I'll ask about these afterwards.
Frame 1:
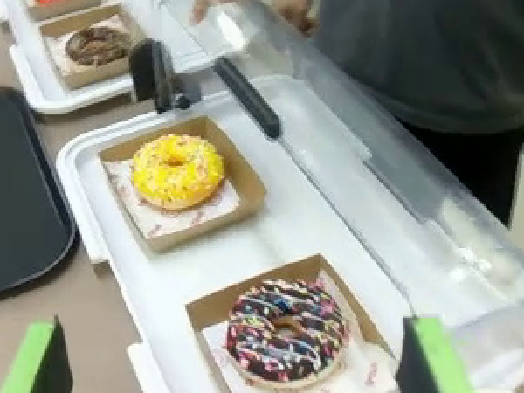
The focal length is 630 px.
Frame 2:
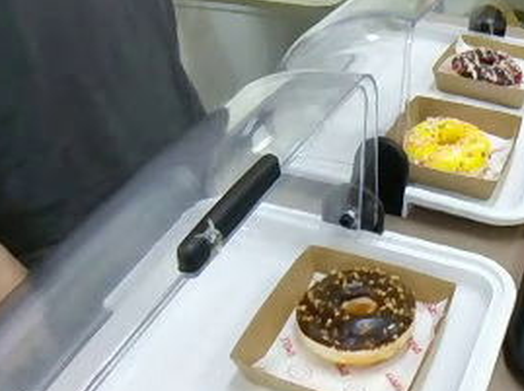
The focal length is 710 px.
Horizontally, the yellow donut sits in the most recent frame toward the right.
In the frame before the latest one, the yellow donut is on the left.
